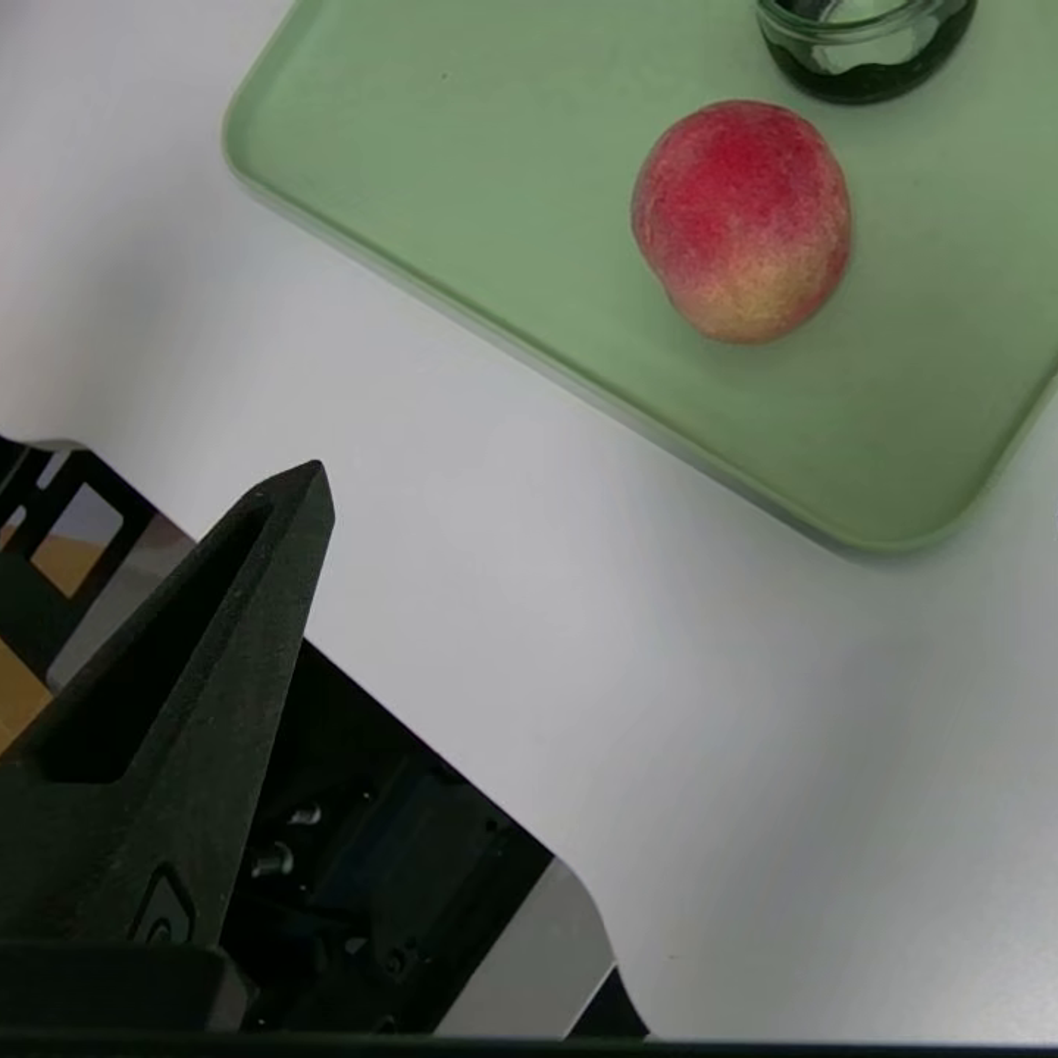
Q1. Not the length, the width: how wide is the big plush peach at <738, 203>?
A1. 6.6 centimeters

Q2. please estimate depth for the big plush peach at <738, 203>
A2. 28.4 centimeters

